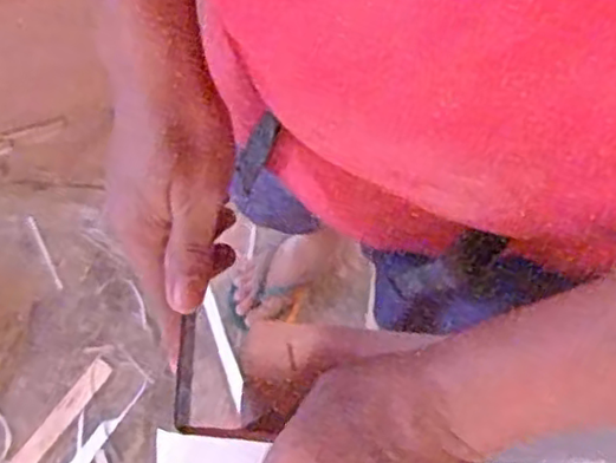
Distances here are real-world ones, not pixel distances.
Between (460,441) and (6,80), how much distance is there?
1227 mm

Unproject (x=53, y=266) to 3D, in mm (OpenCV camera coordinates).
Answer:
(-440, 59, 1312)

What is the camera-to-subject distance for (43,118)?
138.6 cm

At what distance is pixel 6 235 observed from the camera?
1.316 meters

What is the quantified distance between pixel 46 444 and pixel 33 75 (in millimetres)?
663

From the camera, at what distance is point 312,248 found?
123.2 cm

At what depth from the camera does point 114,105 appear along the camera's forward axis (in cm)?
141.0

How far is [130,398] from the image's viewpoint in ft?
4.041

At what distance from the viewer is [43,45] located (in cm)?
140.3

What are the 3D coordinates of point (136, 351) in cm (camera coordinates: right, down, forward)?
(-28.3, 19.8, 125.3)

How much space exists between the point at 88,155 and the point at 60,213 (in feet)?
0.388

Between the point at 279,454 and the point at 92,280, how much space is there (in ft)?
3.233

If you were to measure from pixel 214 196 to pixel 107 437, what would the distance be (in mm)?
916

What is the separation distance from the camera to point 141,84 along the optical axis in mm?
1437

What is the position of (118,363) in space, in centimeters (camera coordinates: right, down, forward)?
(-31.1, 21.6, 124.5)

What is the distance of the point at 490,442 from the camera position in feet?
1.253

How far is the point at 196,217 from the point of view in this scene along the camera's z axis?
1.328ft
